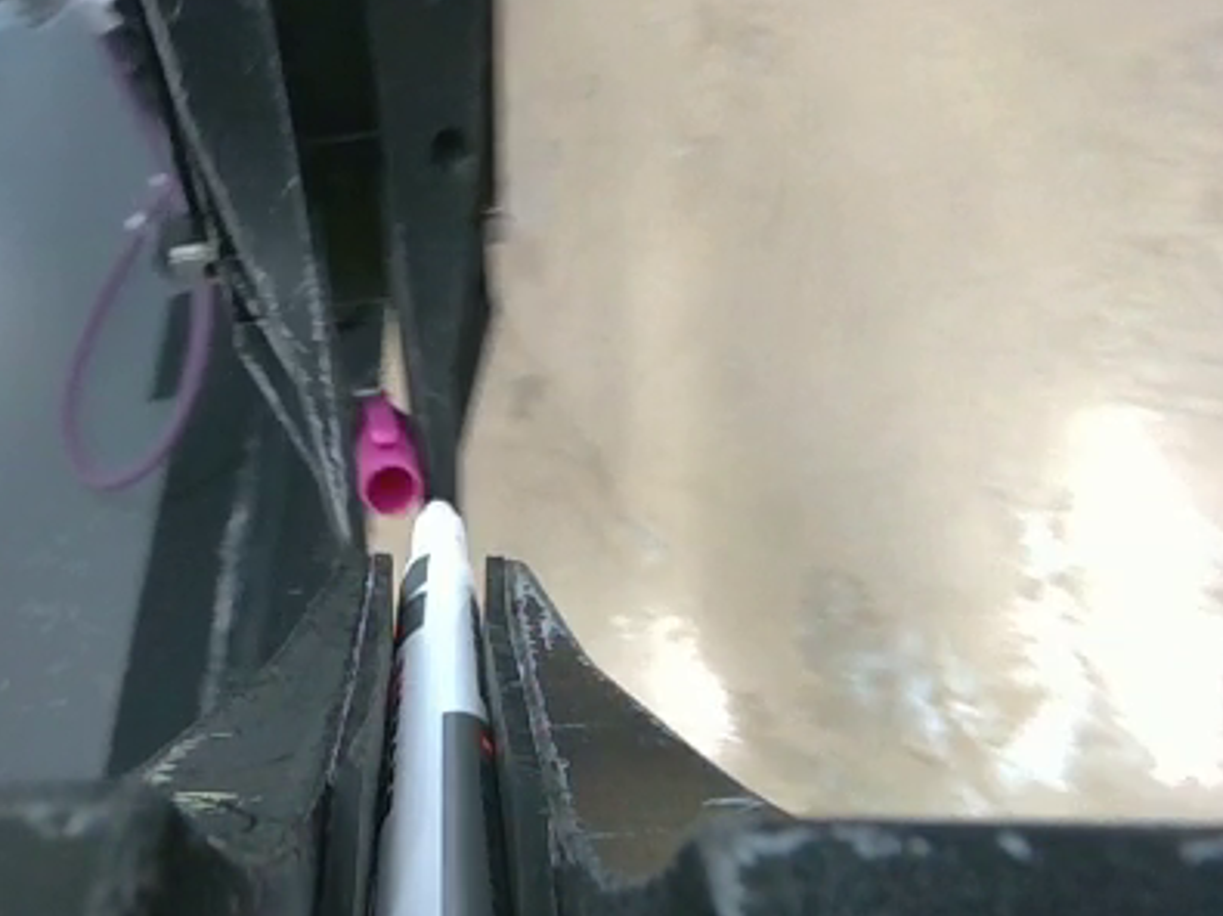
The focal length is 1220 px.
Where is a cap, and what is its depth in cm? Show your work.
Position in the image: (391, 453)
Endpoints: (390, 400), (390, 515)
Size in the image = 515 − 400 = 115 px
True size ≈ 2.2 cm
Distance = focal length × true size ÷ size in the image = 1220 × 2.2 ÷ 115 = 23.3 cm
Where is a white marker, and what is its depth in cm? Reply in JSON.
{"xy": [431, 855], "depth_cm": 9.4}
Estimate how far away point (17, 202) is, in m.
0.752
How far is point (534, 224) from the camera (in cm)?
56.8
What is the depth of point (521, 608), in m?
0.124
